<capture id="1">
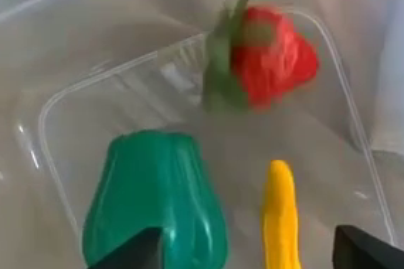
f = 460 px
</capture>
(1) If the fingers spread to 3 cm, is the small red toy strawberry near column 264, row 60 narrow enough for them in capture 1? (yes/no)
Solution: No
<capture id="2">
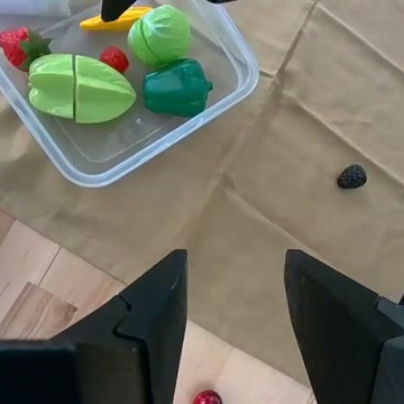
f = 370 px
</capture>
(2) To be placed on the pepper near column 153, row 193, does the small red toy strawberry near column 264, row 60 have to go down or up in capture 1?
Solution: Down
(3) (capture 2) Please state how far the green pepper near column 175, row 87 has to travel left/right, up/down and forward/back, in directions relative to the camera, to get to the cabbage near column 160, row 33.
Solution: Left: 1.2 cm / up: 4.1 cm / back: 0.6 cm
